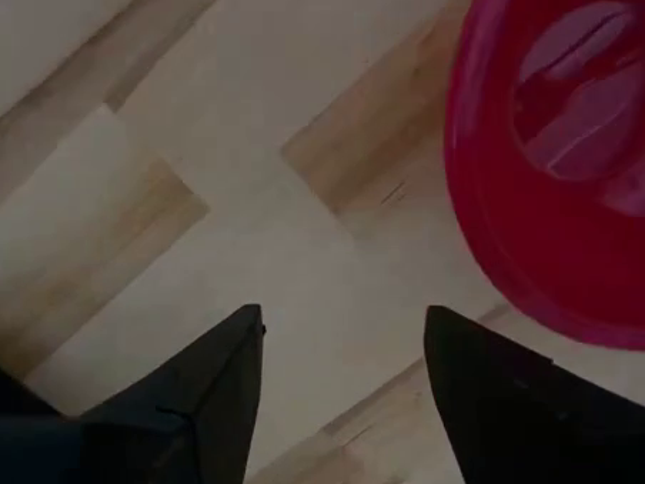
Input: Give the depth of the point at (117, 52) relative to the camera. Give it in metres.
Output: Depth: 0.137 m.
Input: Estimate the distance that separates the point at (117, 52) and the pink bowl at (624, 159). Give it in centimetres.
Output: Just about 16.4 cm.
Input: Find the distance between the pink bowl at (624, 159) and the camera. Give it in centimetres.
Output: I'd estimate 15.4 cm.
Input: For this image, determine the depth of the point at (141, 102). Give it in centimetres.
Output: 14.2 cm, roughly.
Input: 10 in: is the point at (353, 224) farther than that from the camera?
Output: No
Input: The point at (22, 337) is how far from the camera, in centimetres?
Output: The camera is 16.3 cm from the point at (22, 337).
